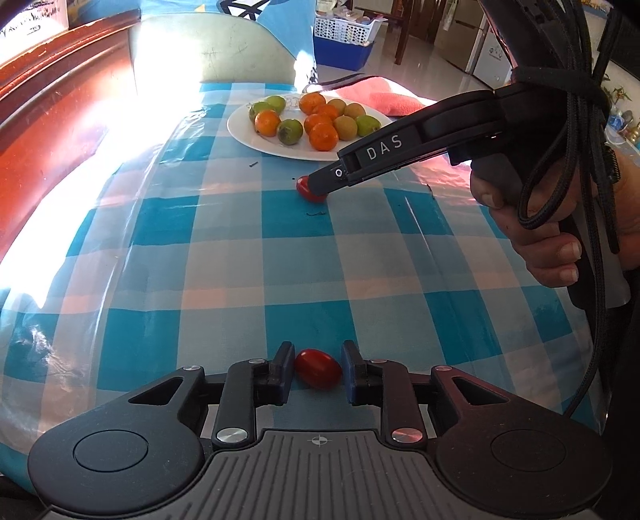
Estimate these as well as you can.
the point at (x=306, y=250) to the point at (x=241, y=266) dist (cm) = 5.0
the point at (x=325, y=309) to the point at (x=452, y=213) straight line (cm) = 17.0
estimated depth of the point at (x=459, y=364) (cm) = 18.2
